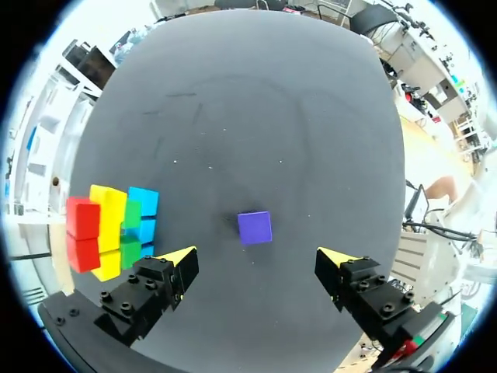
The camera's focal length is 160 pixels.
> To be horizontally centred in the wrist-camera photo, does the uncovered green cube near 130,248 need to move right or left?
Right.
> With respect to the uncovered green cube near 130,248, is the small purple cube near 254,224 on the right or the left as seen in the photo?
Right.
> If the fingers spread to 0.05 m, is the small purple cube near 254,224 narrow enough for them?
Yes.
